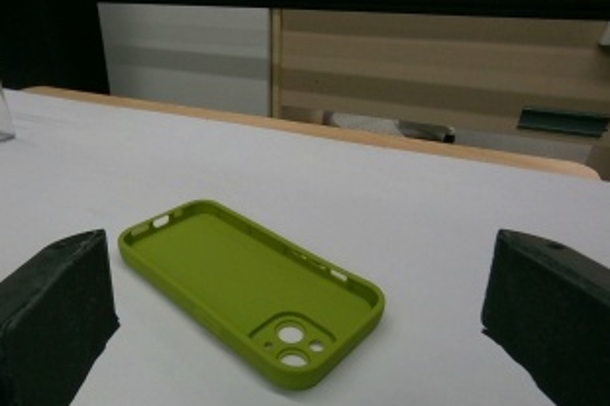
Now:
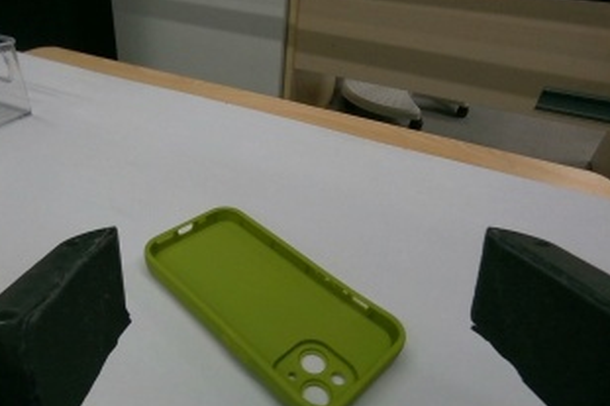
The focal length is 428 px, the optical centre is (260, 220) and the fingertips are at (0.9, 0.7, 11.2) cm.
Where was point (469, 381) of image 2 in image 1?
[456, 342]
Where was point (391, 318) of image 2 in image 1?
[370, 286]
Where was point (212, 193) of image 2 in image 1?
[192, 193]
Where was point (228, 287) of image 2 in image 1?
[204, 270]
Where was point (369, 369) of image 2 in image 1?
[347, 333]
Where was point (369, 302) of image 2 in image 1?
[347, 273]
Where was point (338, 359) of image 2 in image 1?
[316, 329]
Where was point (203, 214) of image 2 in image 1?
[179, 206]
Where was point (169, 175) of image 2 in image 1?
[149, 180]
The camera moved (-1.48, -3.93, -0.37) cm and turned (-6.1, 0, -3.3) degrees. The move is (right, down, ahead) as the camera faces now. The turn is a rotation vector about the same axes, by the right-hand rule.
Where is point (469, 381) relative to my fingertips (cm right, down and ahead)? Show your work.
Match in image 1: (456, 342)
Lens distortion: small
With the camera's turn undone = (456, 342) rotated by (6.1, 0, 3.3) degrees = (445, 305)
Disparity in y = 305 - 381 = -76 px
Pixels from centre = 305 - 220 = 85 px
Depth = (focal length * move down - pixels from centre * move ahead) / disparity = (428 * (-3.93) - 85 * (-0.37)) / (-76) = (-1682.04 - (-31.45)) / (-76) = -1650.59 / (-76) = 21.7 cm
Right of the camera = (x - centre x) * depth / focal length = (469 - 260) * 21.7 / 428 = 10.6 cm
Down from the camera = (y - centre y) * depth / focal length = (381 - 220) * 21.7 / 428 = 8.2 cm
Offset = (right, down, depth) - fingertips = (10.6, 8.2, 21.7) - (0.9, 0.7, 11.2) = (9.7, 7.5, 10.5) cm
Would closing now pinch that exact spot? no
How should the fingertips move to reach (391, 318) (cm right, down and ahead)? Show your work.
Match in image 1: (370, 286)
Lens distortion: small
With the camera's turn undone = (370, 286) rotated by (6.1, 0, 3.3) degrees = (366, 246)
Disparity in y = 246 - 318 = -72 px
Pixels from centre = 246 - 220 = 26 px
Depth = (focal length * move down - pixels from centre * move ahead) / disparity = (428 * (-3.93) - 26 * (-0.37)) / (-72) = (-1682.04 - (-9.62)) / (-72) = -1672.42 / (-72) = 23.2 cm
Right of the camera = (x - centre x) * depth / focal length = (391 - 260) * 23.2 / 428 = 7.1 cm
Down from the camera = (y - centre y) * depth / focal length = (318 - 220) * 23.2 / 428 = 5.3 cm
Offset = (right, down, depth) - fingertips = (7.1, 5.3, 23.2) - (0.9, 0.7, 11.2) = (6.2, 4.6, 12.0) cm
Would closing now pinch that exact spot? no
